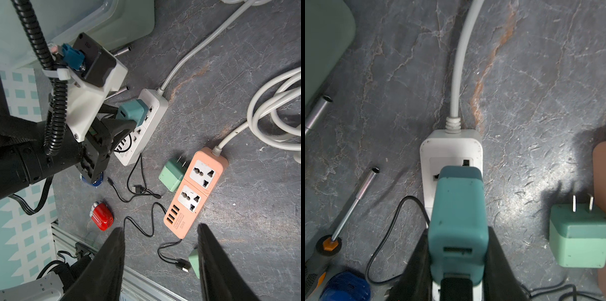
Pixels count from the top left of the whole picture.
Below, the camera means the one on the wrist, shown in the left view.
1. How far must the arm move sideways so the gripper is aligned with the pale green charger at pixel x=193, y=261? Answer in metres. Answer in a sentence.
The left/right displacement of the pale green charger at pixel x=193, y=261 relative to the tool tip is 0.060m right.
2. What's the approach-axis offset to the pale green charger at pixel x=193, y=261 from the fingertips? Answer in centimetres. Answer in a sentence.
Measured along the approach axis, the fingertips are short of the pale green charger at pixel x=193, y=261 by 12.4cm.
